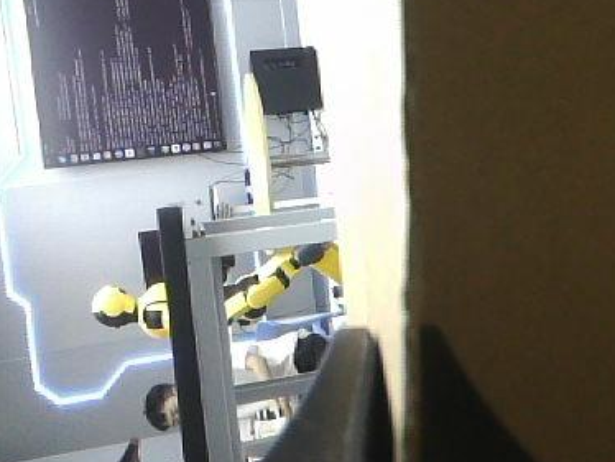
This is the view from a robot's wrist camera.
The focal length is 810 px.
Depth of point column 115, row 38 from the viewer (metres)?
5.57m
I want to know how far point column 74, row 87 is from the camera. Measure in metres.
5.56m
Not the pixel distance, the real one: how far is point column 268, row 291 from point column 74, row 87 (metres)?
2.90m
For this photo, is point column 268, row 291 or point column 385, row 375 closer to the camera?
point column 385, row 375
